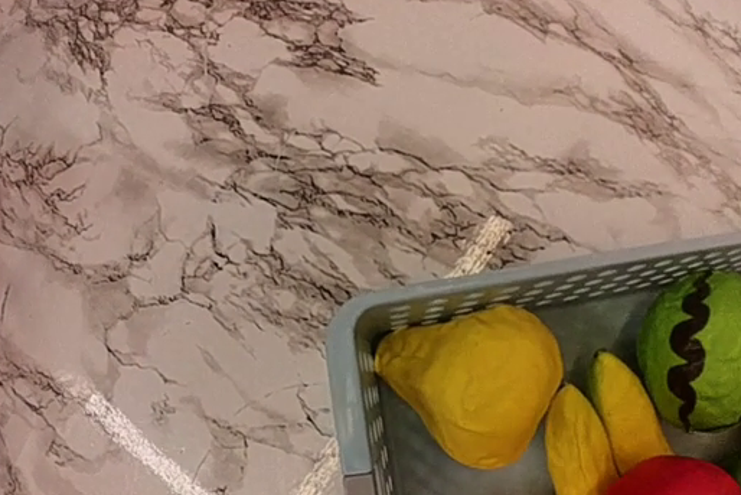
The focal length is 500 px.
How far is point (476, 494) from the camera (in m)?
0.24
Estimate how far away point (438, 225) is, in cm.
27.3
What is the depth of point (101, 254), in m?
0.29
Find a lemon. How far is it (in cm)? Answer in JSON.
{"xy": [480, 374], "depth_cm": 18.9}
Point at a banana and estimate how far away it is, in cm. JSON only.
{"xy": [580, 456], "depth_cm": 21.4}
